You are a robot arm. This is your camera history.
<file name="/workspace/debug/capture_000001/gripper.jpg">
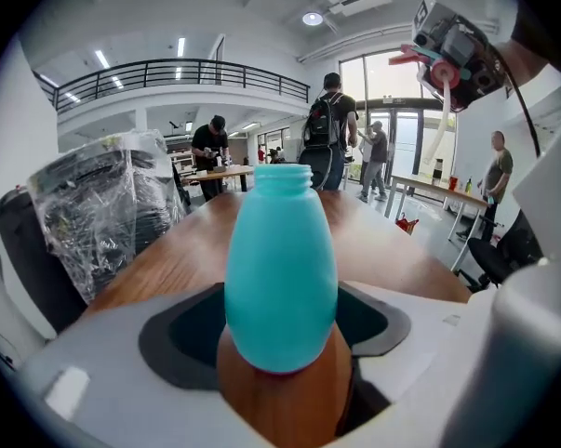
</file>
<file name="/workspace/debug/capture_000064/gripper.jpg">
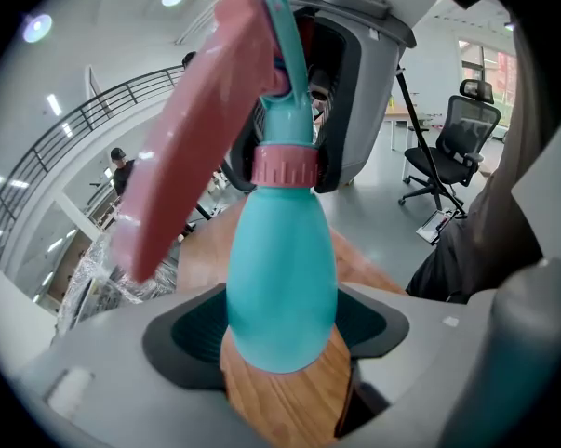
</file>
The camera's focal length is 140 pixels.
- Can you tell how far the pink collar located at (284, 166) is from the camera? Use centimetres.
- approximately 4.9 centimetres
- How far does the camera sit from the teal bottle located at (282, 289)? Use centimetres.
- approximately 5.8 centimetres
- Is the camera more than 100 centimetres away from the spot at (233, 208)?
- no
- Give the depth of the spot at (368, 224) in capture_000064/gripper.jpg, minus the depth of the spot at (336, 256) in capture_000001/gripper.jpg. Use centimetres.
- 86.3 centimetres
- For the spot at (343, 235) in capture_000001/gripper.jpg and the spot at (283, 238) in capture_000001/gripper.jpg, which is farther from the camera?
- the spot at (343, 235) in capture_000001/gripper.jpg
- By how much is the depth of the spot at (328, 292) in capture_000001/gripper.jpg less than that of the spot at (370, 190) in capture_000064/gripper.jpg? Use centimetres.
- 123.5 centimetres
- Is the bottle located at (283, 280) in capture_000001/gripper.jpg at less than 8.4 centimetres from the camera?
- yes
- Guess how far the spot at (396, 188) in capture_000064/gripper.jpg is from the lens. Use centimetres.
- approximately 117.4 centimetres
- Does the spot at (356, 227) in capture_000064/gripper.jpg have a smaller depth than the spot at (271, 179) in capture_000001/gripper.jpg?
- no
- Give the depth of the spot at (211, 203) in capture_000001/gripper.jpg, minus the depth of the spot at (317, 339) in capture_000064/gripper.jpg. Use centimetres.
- 43.5 centimetres
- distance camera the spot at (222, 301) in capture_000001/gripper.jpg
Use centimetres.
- approximately 7.2 centimetres
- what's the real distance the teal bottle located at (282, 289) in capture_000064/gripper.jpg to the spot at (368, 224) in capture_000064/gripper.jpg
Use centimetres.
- approximately 127.1 centimetres
